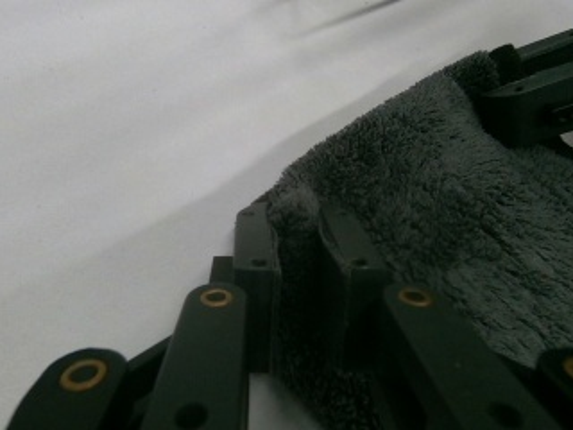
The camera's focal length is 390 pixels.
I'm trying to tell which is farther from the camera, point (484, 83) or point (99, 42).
point (484, 83)

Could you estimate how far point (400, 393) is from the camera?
6.7 centimeters

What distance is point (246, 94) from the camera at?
14.4 centimeters

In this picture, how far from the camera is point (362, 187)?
11.9 centimeters

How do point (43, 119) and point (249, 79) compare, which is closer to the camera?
point (43, 119)

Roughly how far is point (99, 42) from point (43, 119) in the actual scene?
3.8 centimeters

